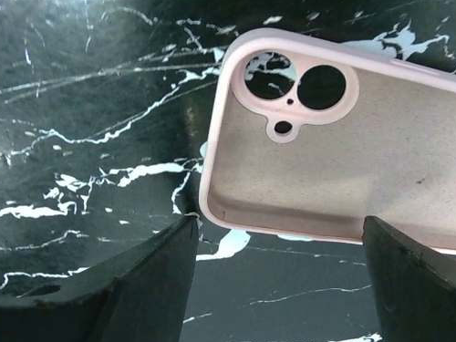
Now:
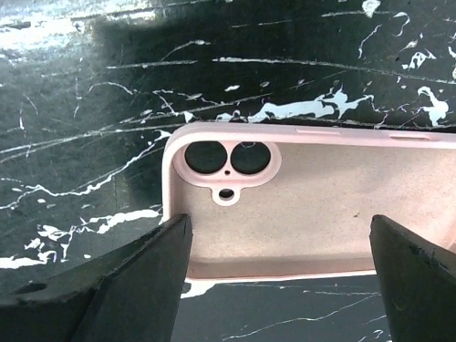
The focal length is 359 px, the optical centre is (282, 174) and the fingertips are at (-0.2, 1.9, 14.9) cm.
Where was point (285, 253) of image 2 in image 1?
[330, 210]
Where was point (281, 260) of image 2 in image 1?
[323, 218]
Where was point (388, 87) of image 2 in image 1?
out of view
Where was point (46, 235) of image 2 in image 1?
[65, 185]
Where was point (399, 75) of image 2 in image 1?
out of view
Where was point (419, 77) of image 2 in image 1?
out of view
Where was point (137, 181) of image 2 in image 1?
[159, 130]
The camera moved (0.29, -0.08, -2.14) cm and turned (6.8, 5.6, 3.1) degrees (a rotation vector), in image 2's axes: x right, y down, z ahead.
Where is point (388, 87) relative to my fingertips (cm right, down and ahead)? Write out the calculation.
In image 1: out of view, so can't triangulate
Estimated depth ≈ 14.3 cm
Right of the camera = (x − centre x) × depth / focal length = (388 − 282) × 14.3 / 359 = 4.2 cm
Down from the camera = (y − centre y) × depth / focal length = (87 − 174) × 14.3 / 359 = -3.5 cm
Offset = (right, down, depth) − fingertips = (4.2, -3.5, 14.3) − (-0.2, 1.9, 14.9) = (4.4, -5.4, -0.6) cm
If I closed now, would that point be between the fingertips? no
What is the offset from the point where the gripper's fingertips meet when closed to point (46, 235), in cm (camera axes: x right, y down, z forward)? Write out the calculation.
In image 1: (65, 185)
Lens distortion: small
Corrected for the turn = (65, 185) rotated by (-6.8, -5.6, -3.1) degrees = (13, 244)
Parallax in x = 13 − 46 = -33 px
Pixels from centre = 13 − 282 = -269 px
Depth = (focal length × move right − pixels from centre × move ahead) / parallax = (359 × 0.29 − (-269) × (-2.14)) / (-33) = (104.11 − 575.66) / (-33) = -471.55 / (-33) = 14.3 cm
Right of the camera = (x − centre x) × depth / focal length = (46 − 282) × 14.3 / 359 = -9.4 cm
Down from the camera = (y − centre y) × depth / focal length = (235 − 174) × 14.3 / 359 = 2.4 cm
Offset = (right, down, depth) − fingertips = (-9.4, 2.4, 14.3) − (-0.2, 1.9, 14.9) = (-9.2, 0.5, -0.6) cm
If I closed now, would that point be between the fingertips? no
